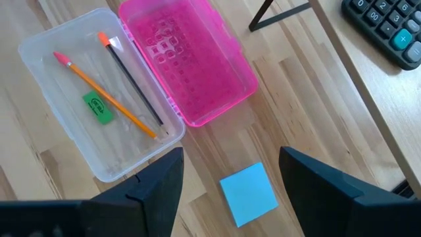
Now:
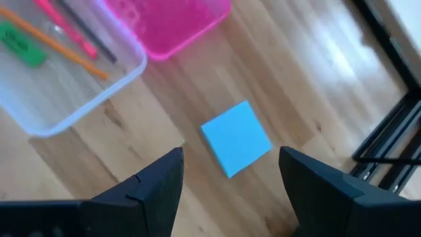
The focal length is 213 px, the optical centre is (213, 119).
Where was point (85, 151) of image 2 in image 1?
hidden
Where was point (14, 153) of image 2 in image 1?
[84, 187]
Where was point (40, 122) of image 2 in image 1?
[103, 166]
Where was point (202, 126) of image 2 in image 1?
[220, 181]
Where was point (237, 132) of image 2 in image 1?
[250, 189]
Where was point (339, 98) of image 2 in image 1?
[348, 166]
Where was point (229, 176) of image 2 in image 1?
[238, 226]
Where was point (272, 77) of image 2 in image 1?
[286, 143]
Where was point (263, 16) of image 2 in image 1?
[286, 89]
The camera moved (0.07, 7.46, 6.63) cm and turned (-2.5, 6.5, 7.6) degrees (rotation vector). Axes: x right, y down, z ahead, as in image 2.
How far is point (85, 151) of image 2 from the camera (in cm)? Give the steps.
Match in image 1: hidden, so can't triangulate
Depth by eye ≈ 23.3 cm
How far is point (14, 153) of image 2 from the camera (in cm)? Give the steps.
Match in image 1: (84, 187)
Lens distortion: small
With the camera's turn undone = (84, 187) rotated by (2.5, -6.5, -7.6) degrees = (61, 201)
Shift in y = 201 - 153 = 48 px
Pixels from centre = 201 - 119 = 82 px
Depth = (focal length * move down - pixels from centre * move ahead) / shift = (213 * 7.46 - 82 * 6.63) / 48 = (1588.98 - 543.66) / 48 = 1045.32 / 48 = 21.8 cm
